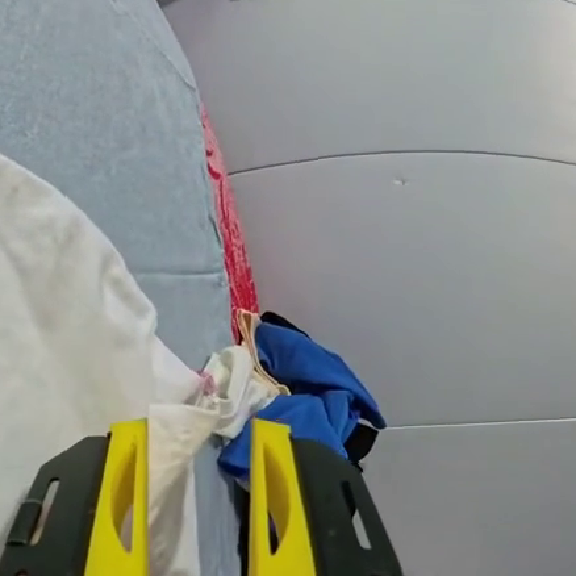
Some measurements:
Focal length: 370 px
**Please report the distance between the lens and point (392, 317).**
roughly 74.7 centimeters

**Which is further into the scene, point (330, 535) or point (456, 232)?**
point (456, 232)

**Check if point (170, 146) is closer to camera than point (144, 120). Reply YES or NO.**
NO

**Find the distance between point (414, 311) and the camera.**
roughly 74.4 centimeters

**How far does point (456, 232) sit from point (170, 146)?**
roughly 58.3 centimeters

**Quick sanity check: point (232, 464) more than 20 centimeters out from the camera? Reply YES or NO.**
YES

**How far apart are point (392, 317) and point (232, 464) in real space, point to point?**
roughly 49.7 centimeters

